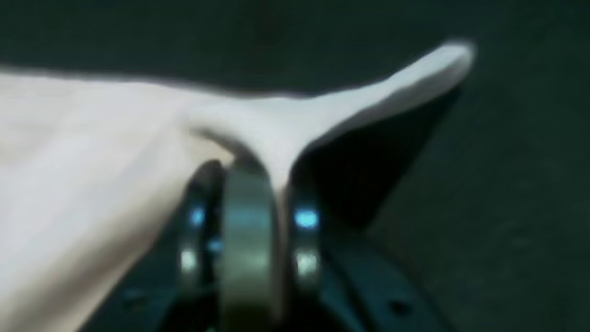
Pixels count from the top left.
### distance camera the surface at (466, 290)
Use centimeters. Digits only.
17.9

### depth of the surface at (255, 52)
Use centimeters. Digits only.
20.3

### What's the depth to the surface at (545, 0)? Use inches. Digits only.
7.9

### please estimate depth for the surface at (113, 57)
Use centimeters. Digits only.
20.6

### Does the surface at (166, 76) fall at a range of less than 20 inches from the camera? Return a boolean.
True

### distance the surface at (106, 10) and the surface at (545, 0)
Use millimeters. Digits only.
138

